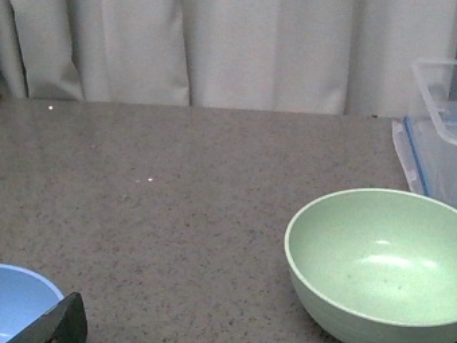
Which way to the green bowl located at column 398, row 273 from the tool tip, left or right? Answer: right
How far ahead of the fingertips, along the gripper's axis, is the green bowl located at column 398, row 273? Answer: roughly 9.1 inches
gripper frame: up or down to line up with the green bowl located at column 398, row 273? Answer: down
